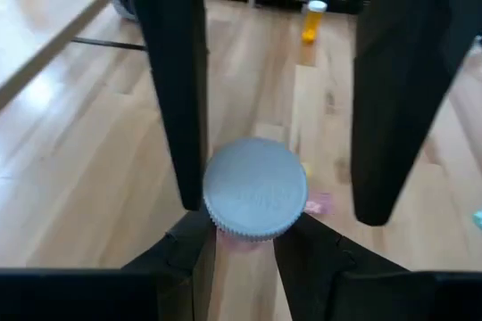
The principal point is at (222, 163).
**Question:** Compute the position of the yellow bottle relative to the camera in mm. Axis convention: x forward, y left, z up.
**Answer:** (493, -147, 219)

